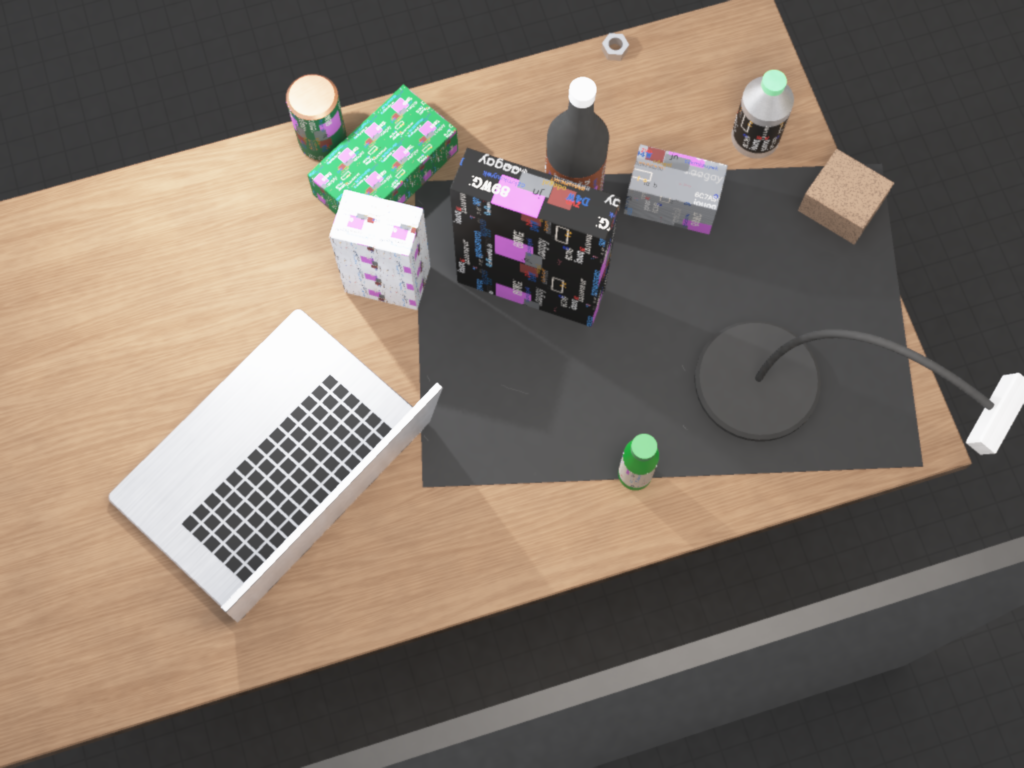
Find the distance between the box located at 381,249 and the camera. About 5.7 feet.
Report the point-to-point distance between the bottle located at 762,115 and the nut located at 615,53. About 0.8 feet.
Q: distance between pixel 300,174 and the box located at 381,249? About 1.0 feet.
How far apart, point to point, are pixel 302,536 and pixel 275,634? About 0.7 feet.
